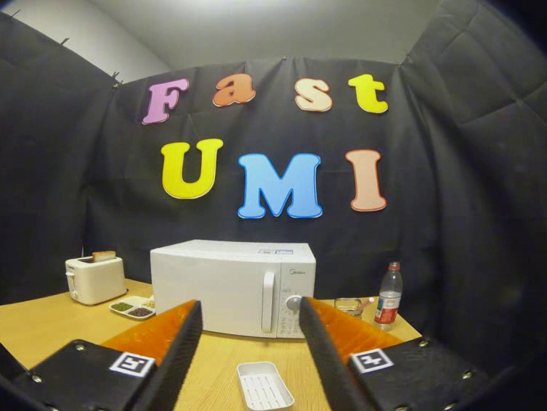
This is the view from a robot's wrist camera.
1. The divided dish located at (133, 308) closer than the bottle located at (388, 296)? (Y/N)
N
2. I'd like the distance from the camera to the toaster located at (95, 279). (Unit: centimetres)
56.7 centimetres
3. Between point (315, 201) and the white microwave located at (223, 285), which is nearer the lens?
the white microwave located at (223, 285)
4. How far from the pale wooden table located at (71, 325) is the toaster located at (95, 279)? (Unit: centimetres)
21.8 centimetres
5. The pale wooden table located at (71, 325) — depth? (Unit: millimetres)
377 millimetres
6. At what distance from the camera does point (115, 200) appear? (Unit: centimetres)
100.2 centimetres
